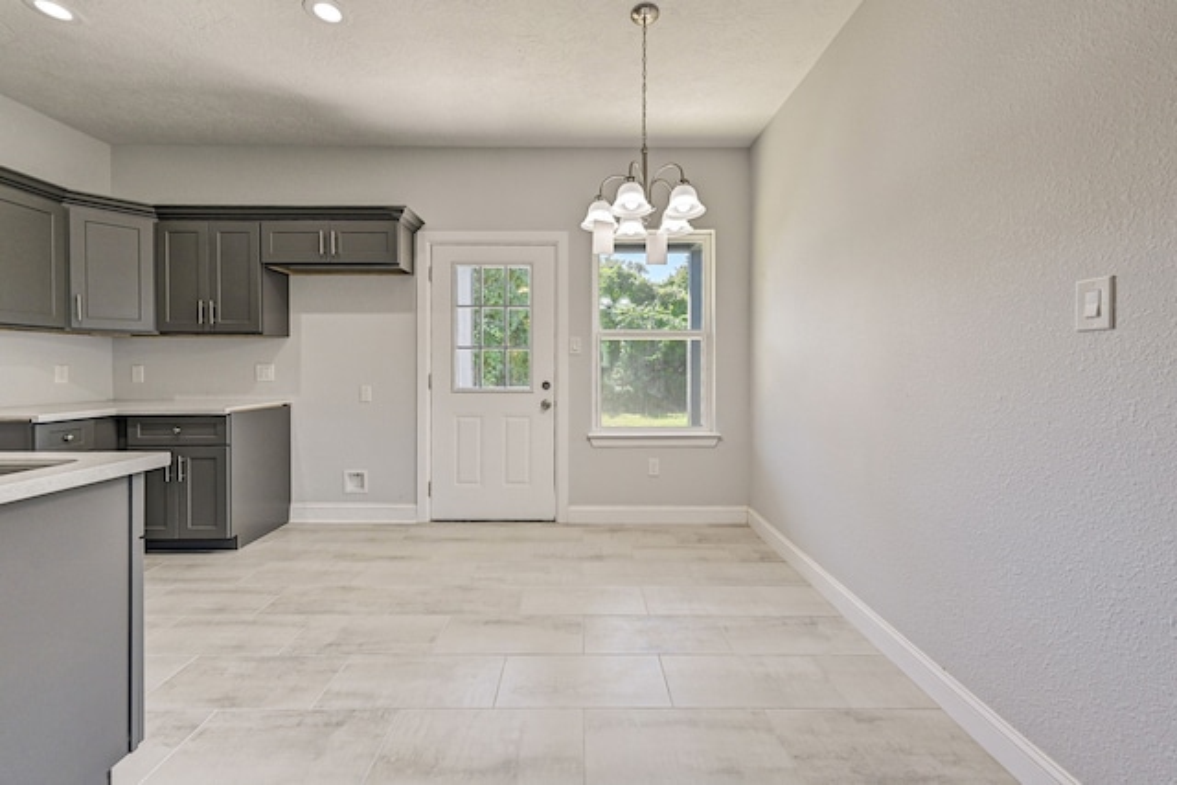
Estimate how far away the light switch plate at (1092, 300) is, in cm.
145.1
